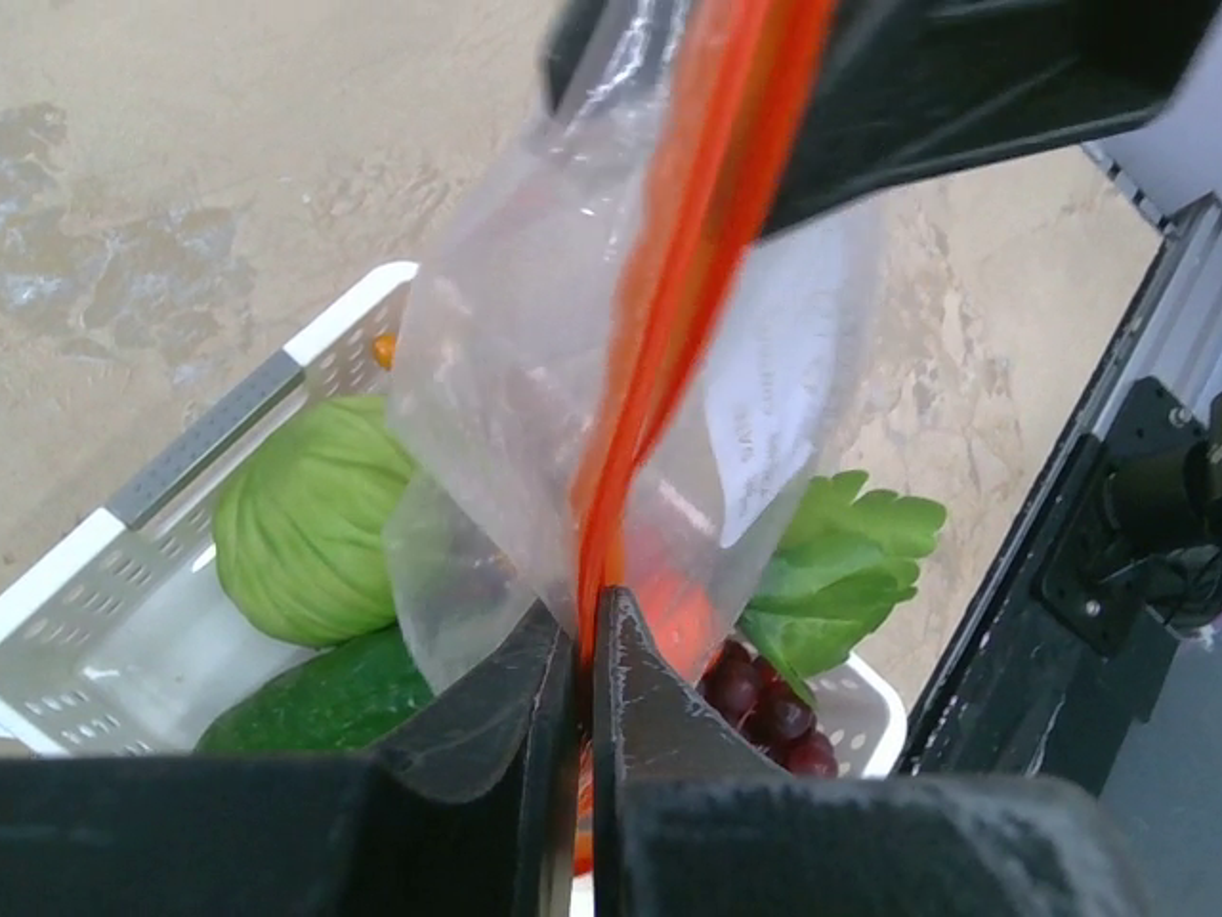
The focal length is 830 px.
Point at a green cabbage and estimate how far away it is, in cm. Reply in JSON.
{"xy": [312, 491], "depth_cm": 28.6}
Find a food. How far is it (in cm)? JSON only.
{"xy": [335, 702], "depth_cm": 28.2}
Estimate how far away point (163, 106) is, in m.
0.388
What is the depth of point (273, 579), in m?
0.289
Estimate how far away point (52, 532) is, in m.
0.334
